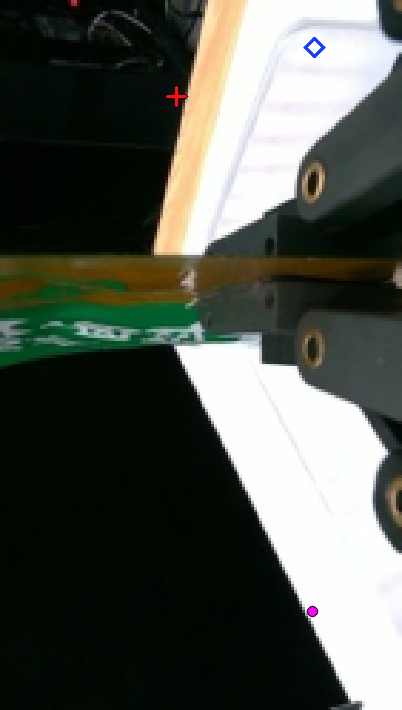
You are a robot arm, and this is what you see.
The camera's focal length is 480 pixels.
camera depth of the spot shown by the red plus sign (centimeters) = 145
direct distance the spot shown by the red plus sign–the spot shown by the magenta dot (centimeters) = 146
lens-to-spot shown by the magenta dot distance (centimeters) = 41
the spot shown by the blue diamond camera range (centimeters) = 16
